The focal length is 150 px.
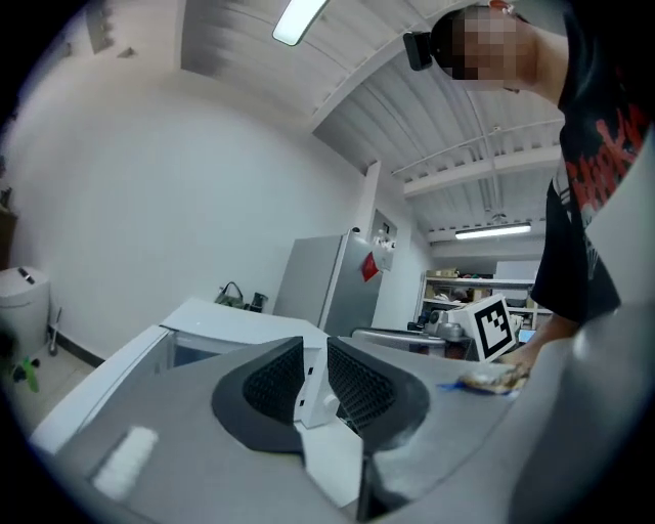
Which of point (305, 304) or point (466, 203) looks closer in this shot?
point (305, 304)

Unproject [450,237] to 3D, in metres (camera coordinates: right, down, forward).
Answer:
(2.461, -0.462, 2.638)

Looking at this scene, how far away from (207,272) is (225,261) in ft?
0.496

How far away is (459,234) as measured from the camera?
1934 millimetres

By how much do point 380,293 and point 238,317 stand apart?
4.889 feet

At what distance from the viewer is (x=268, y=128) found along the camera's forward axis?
1124mm

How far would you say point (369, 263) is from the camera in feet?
3.122

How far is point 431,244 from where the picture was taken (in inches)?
124.33

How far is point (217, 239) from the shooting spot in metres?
0.947

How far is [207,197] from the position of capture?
896 mm

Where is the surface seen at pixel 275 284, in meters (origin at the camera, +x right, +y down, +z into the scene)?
(-0.423, 0.185, 1.180)

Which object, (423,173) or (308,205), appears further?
(423,173)

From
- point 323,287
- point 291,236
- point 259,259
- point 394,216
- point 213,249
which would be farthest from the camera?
point 394,216

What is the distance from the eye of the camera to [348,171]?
5.480 ft

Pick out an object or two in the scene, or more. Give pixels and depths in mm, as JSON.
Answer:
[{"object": "microwave", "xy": [236, 322], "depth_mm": 353}]

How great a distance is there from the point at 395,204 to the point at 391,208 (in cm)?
13.5

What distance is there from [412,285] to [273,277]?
7.646 ft

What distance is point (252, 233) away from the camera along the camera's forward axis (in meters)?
1.089
